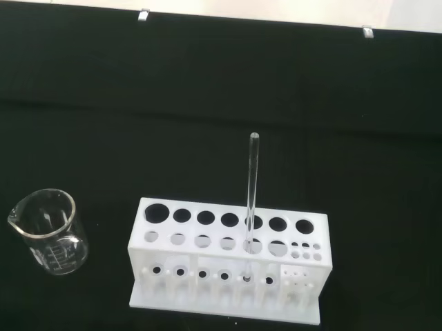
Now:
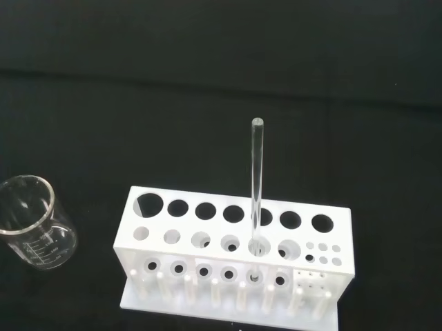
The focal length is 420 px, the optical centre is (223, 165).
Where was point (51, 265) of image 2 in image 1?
[66, 270]
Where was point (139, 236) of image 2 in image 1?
[150, 238]
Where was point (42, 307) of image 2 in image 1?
[59, 307]
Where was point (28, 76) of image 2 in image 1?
[39, 107]
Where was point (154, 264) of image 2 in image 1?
[158, 268]
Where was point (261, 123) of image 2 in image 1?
[257, 136]
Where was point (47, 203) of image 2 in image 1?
[67, 214]
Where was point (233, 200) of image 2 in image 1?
[229, 208]
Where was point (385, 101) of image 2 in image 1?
[354, 130]
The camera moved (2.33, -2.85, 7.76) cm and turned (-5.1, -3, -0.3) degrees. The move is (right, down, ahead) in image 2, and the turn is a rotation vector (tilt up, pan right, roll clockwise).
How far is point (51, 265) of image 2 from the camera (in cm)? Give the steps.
In image 1: (66, 270)
Lens distortion: small
Without the rotation = (66, 270) rotated by (5.1, 3, 0.3) degrees = (93, 229)
Disparity in x = 93 - 51 = 42 px
Pixels from centre = 93 - 223 = -130 px
Depth = (focal length × move right - pixels from centre × move ahead) / disparity = (420 × 2.33 - (-130) × 7.76) / 42 = (978.6 - (-1008.8)) / 42 = 1987.4 / 42 = 47.3 cm
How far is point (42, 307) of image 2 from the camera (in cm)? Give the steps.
In image 1: (59, 307)
Lens distortion: small
Without the rotation = (59, 307) rotated by (5.1, 3, 0.3) degrees = (87, 263)
Disparity in x = 87 - 42 = 45 px
Pixels from centre = 87 - 223 = -136 px
Depth = (focal length × move right - pixels from centre × move ahead) / disparity = (420 × 2.33 - (-136) × 7.76) / 45 = (978.6 - (-1055.36)) / 45 = 2033.96 / 45 = 45.2 cm
